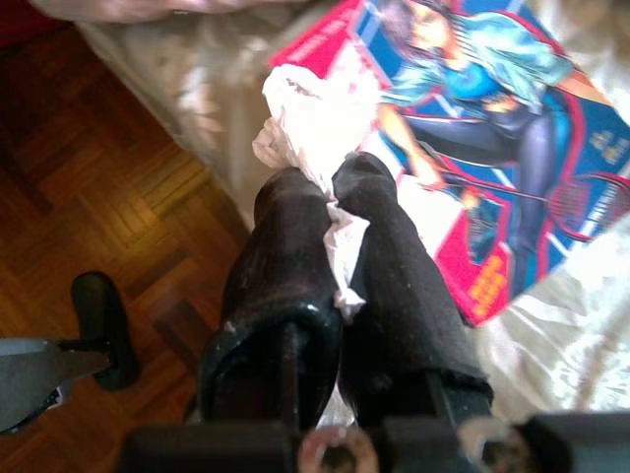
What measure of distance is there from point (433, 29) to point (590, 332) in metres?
0.228

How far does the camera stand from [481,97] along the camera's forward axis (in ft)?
0.810

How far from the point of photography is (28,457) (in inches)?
26.50

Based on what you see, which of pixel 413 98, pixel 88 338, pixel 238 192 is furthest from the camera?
pixel 88 338

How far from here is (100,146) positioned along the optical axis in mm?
685

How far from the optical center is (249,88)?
0.850 ft

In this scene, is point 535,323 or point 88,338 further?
point 88,338

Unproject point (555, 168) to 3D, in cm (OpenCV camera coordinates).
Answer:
(15.1, -3.9, 24.7)

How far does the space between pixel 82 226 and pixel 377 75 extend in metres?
0.628

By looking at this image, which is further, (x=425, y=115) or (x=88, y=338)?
(x=88, y=338)

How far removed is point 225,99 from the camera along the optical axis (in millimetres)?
267

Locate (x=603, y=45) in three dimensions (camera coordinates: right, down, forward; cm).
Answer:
(19.1, -12.2, 26.1)

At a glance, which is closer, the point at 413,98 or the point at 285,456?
the point at 285,456

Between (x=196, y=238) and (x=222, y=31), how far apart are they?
480 mm

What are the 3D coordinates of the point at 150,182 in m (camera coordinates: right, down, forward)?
(-0.286, -0.083, 0.688)

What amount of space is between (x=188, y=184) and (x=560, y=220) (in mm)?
584

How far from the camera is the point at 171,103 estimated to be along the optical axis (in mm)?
288

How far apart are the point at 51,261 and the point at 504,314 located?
0.715 metres

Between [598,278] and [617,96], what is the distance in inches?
4.80

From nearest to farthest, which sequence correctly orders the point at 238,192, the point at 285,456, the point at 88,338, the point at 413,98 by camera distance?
1. the point at 285,456
2. the point at 413,98
3. the point at 238,192
4. the point at 88,338

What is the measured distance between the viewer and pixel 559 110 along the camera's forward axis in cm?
24.6

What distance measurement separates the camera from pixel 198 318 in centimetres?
68.7

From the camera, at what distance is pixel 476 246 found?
0.250 meters
